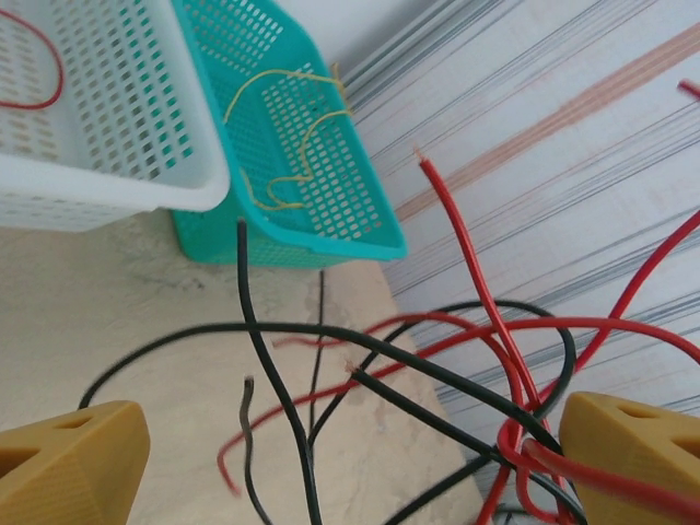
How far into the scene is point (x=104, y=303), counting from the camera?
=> 0.280 m.
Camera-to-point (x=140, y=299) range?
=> 0.303 m.
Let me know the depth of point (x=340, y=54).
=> 0.790 m.
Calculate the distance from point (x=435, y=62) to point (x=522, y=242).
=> 0.334 m.
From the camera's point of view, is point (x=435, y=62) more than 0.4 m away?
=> Yes.
